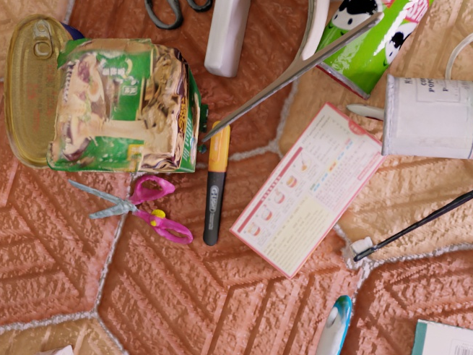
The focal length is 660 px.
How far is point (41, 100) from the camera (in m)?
0.632
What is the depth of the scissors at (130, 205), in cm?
63.8
